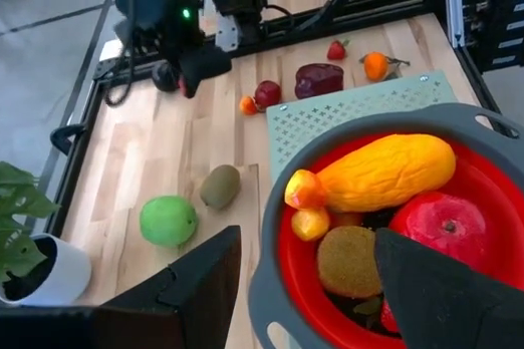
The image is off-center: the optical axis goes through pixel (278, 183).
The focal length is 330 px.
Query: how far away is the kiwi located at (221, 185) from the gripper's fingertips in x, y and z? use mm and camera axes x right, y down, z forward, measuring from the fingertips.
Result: (-97, -17, 380)
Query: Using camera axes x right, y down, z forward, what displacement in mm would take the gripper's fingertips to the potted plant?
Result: (-304, 75, 256)
